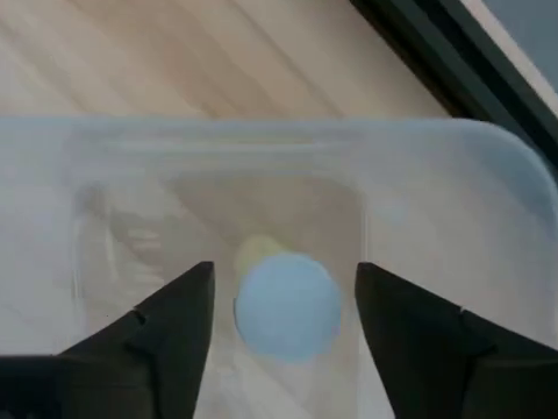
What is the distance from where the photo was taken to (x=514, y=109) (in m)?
0.16

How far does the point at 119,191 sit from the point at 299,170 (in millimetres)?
74

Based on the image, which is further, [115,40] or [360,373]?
[360,373]

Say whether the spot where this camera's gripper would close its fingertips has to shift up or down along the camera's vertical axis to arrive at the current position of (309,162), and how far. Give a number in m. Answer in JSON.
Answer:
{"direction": "up", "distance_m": 0.039}

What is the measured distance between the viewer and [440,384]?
69 millimetres

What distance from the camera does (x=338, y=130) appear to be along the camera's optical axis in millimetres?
159

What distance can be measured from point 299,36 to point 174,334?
130mm

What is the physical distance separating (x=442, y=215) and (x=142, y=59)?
14.2 centimetres

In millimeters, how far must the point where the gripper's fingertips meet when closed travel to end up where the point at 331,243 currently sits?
57

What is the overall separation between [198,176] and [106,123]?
0.04 m

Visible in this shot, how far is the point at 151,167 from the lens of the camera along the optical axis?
0.488ft

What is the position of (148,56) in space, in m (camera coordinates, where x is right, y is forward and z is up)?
(-0.052, 0.145, 0.060)

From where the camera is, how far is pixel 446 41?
150 mm

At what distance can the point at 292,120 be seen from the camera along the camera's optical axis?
0.511 feet

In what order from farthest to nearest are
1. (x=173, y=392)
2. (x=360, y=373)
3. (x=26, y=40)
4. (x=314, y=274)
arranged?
(x=360, y=373) → (x=26, y=40) → (x=314, y=274) → (x=173, y=392)

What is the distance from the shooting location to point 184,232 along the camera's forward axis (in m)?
0.15

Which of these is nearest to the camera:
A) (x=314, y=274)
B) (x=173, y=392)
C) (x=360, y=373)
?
(x=173, y=392)

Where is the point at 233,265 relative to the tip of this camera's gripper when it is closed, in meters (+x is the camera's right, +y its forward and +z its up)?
(-0.023, 0.048, -0.005)

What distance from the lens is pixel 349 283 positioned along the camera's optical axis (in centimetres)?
16.6

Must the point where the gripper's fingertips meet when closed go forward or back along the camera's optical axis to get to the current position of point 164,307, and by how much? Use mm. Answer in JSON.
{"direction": "back", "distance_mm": 37}

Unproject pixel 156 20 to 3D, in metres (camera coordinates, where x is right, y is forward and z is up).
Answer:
(-0.048, 0.144, 0.074)

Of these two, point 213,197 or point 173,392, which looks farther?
point 213,197

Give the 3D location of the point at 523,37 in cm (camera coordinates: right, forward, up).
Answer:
(10.7, 17.0, 7.5)

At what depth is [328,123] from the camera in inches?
6.23

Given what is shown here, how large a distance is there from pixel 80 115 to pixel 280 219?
9.0cm
